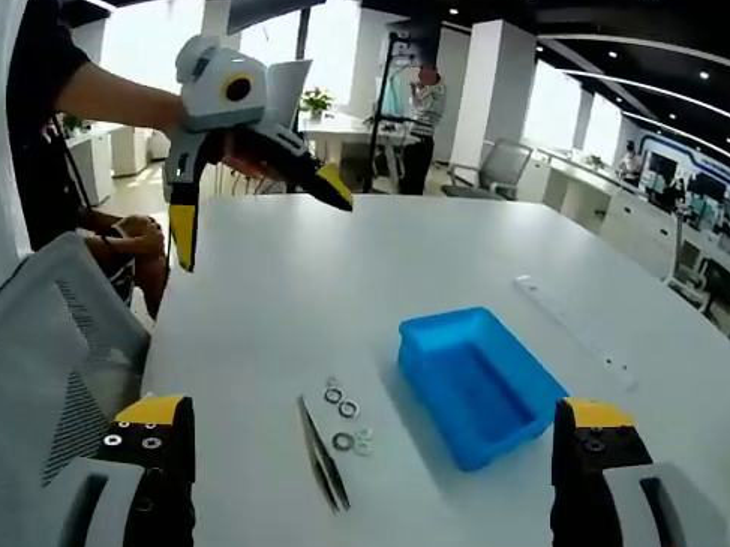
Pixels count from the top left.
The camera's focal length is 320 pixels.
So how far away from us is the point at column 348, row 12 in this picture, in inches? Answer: Approximately 126.4 inches
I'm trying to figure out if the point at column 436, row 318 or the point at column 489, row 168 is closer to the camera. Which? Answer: The point at column 436, row 318
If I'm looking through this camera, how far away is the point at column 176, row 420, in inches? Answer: Approximately 3.4 inches
